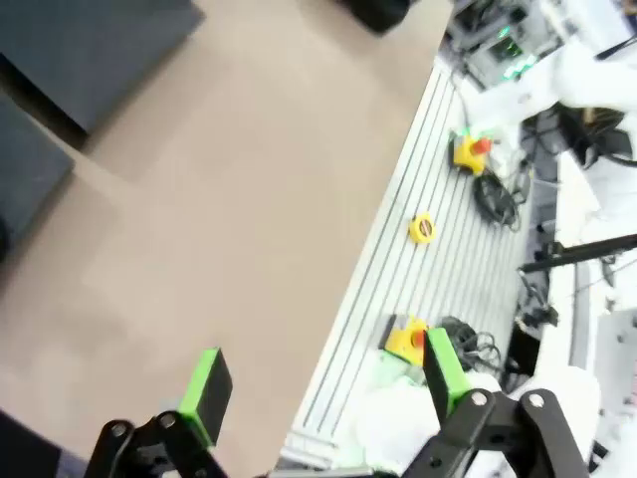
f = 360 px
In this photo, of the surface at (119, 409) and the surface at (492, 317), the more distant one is the surface at (492, 317).
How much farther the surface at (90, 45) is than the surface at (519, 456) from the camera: 20cm.
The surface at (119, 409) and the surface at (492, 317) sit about 84cm from each other.
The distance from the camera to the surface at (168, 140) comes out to 39cm.
